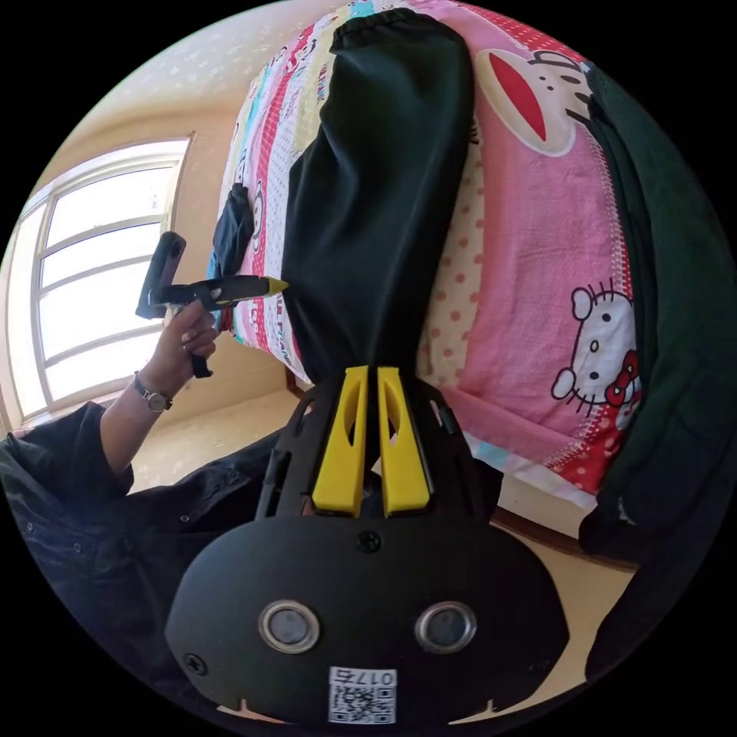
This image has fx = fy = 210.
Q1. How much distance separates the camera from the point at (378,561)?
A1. 0.040 m

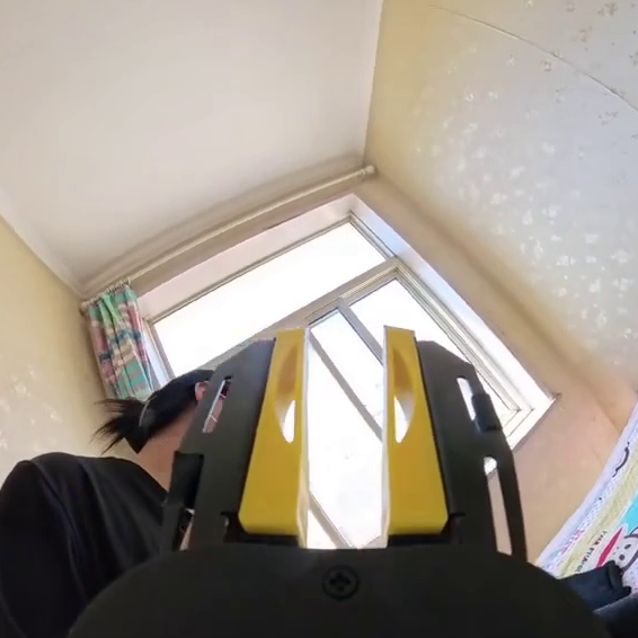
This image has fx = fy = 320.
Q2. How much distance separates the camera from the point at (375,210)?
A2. 2.435 m

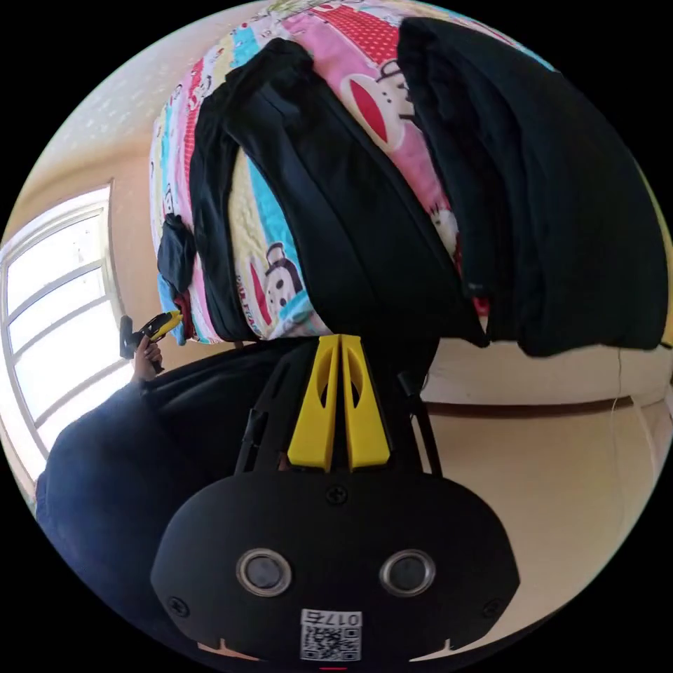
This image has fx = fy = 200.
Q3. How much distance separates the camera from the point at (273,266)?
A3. 0.366 m

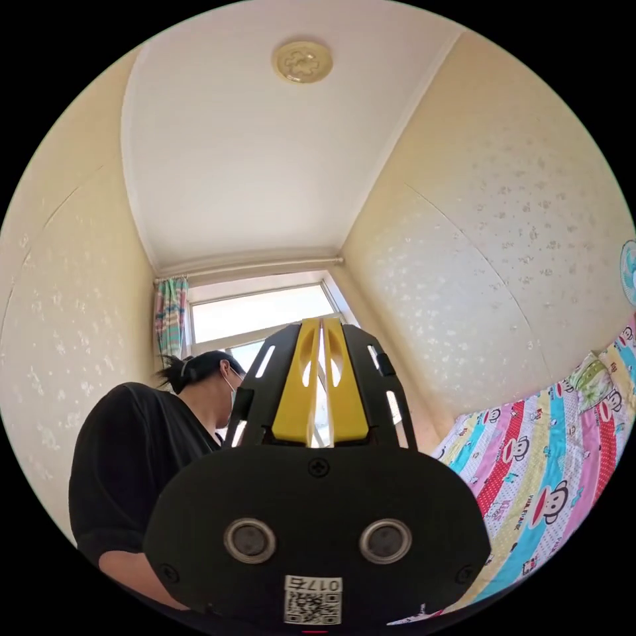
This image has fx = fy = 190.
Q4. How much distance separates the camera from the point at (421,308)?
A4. 1.780 m

